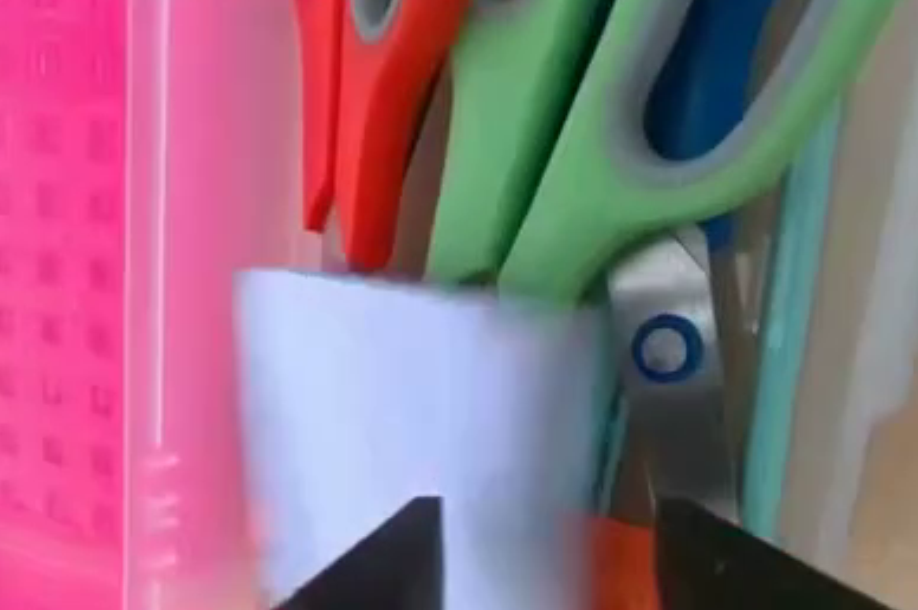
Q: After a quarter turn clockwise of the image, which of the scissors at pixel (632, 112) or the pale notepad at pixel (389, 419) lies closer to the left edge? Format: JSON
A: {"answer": "the pale notepad"}
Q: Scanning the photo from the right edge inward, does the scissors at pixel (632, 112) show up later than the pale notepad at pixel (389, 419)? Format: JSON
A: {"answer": "no"}
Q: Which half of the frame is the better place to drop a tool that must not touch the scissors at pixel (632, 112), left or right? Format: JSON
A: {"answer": "left"}
